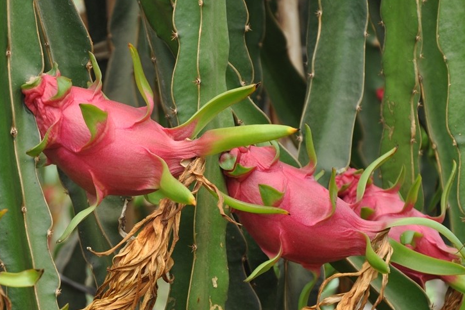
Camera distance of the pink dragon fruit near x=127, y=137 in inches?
approximately 26.7 inches
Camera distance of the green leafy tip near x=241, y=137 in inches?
approximately 26.8 inches
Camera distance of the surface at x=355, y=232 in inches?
approximately 28.5 inches
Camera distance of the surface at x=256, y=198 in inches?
approximately 28.7 inches
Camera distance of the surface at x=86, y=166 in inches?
approximately 26.8 inches
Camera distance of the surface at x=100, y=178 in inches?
approximately 26.9 inches
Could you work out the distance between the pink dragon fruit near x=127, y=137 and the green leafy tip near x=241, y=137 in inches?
approximately 2.6 inches
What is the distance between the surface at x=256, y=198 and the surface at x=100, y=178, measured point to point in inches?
approximately 4.2 inches
